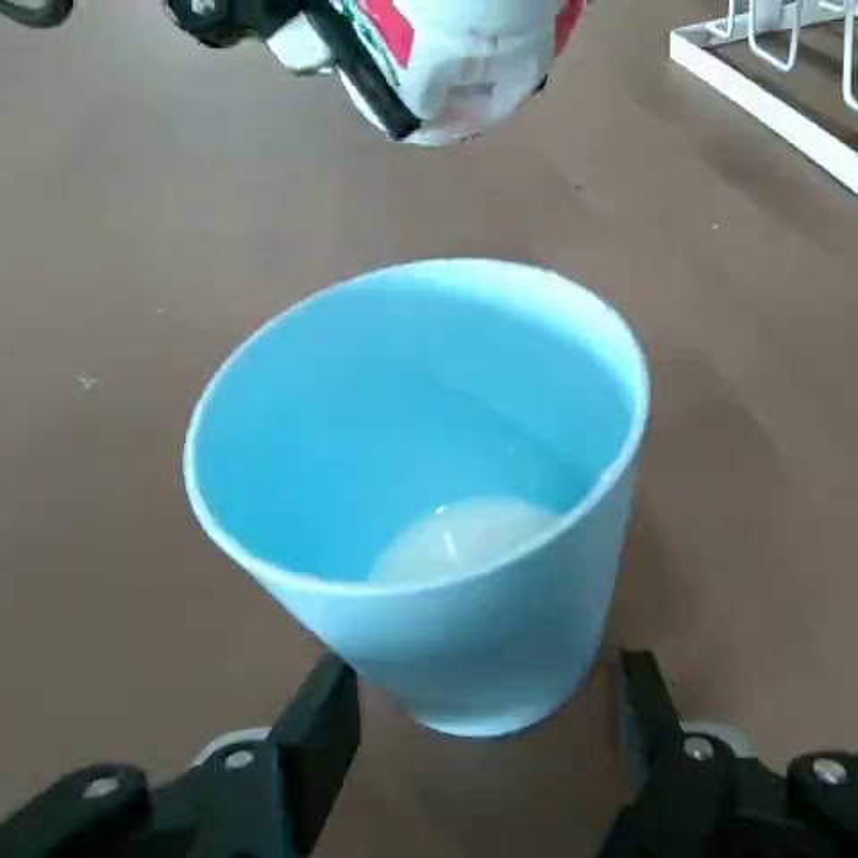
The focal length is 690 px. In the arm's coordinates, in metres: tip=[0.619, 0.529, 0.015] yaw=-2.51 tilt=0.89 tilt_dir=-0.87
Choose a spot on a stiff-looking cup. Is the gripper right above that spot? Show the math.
Stiff-looking cup: at (476, 628)
Spot straight below the gripper: (500, 695)
Error right in the image ≈ 0.007 m (measured in the arm's xy plane; from this camera angle, the point appears left of the landing spot)
Error up in the image ≈ -0.020 m (measured in the arm's xy plane; from this camera angle, the point appears above the landing spot)
Image right, in the arm's axes = (cos(yaw), sin(yaw)) = (cos(-2.51), sin(-2.51)) = (-0.807, -0.590)
Image up, in the arm's axes = (-sin(yaw), cos(yaw)) = (0.590, -0.807)
Move = error right * image right + error up * image up = 0.007 * (-0.807, -0.590) + (-0.020) * (0.590, -0.807) = (-0.017, 0.012) m
New position = tip + move = (0.619, 0.529) + (-0.017, 0.012) = (0.602, 0.541) m
Length of the move = sqrt((-0.017)^2 + 0.012^2) = 0.021 m
Lined up (within 0.02 m)? 0.021 >= 0.02, so no
